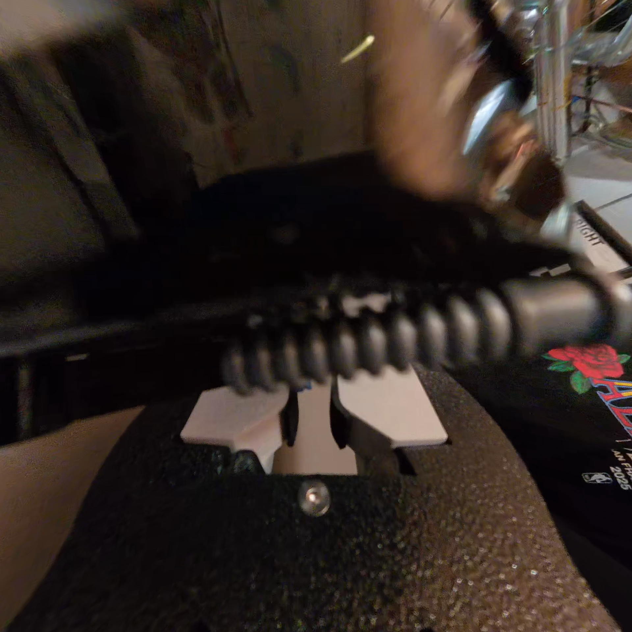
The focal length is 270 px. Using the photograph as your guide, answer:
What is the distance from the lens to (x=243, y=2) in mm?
31

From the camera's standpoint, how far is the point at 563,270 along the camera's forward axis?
0.07m

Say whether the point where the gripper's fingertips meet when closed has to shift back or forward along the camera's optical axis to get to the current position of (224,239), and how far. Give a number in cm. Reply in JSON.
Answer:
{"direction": "back", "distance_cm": 11.8}

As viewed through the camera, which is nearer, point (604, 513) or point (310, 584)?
point (310, 584)

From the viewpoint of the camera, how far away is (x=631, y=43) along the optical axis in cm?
201.2

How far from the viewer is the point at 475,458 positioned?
0.06m

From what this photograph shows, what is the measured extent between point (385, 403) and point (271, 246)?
0.06 metres

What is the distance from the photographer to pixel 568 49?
2.40 metres

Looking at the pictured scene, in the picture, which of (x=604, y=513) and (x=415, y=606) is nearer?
(x=415, y=606)

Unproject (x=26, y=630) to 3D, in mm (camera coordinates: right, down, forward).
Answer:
(-43, 46, 39)

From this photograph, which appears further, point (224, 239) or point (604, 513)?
point (604, 513)

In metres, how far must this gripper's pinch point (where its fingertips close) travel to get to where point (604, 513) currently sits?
0.26

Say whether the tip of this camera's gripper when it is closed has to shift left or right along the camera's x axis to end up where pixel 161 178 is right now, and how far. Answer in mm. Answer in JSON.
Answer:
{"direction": "left", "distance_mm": 19}

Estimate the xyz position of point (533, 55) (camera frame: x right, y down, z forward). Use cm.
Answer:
(247.8, -296.1, 301.7)

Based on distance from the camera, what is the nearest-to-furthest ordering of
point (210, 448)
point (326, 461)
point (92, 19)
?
1. point (92, 19)
2. point (210, 448)
3. point (326, 461)

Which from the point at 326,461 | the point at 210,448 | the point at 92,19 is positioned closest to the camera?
the point at 92,19

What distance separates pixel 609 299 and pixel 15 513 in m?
0.14

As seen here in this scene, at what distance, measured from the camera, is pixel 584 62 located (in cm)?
243.7

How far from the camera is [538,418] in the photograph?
9.60 inches

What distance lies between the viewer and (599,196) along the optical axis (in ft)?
8.92

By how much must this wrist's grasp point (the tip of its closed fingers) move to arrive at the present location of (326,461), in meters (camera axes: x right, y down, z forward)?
(0.007, 0.112, 0.024)

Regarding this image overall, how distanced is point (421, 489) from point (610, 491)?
0.856ft

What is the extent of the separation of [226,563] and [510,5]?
4252mm

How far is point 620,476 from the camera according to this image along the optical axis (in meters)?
0.20

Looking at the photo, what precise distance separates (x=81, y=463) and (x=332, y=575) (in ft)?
0.27

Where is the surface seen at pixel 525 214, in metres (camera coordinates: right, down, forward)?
(0.036, -0.017, 0.045)

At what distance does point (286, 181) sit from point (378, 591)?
0.06m
